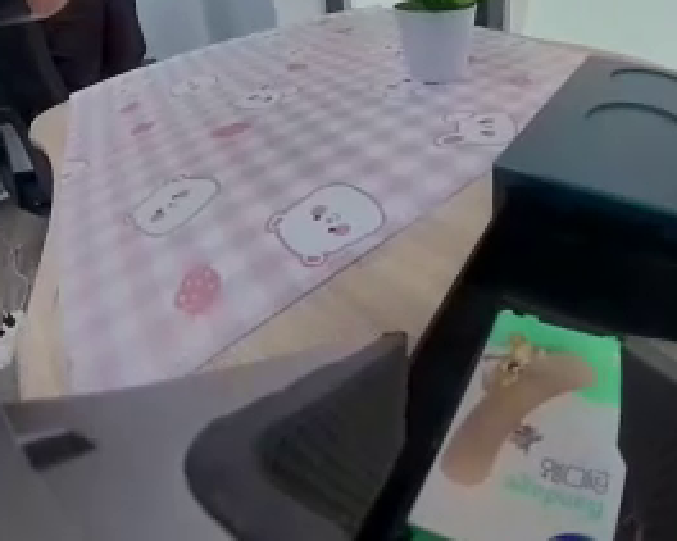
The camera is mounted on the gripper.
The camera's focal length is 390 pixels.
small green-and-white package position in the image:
(521, 465)
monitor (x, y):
not in this picture
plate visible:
no
